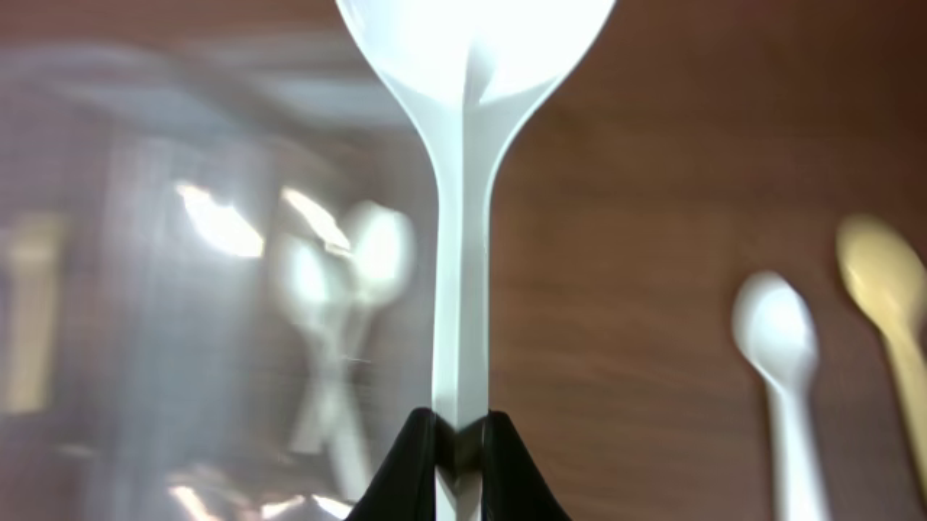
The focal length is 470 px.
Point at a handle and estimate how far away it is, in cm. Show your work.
Position in the image: (800, 484)
Endpoints: (774, 455), (815, 452)
Apparent size = √((815 - 774)² + (455 - 452)²) = 41 px
Physical size ≈ 2.1 cm
Distance = focal length × physical size / apparent size = 470 × 2.1 / 41 = 24.1 cm
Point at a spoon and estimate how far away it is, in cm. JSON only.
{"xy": [774, 327], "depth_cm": 25.4}
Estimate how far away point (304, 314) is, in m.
0.318
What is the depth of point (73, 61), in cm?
38.7
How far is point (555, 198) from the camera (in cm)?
28.8
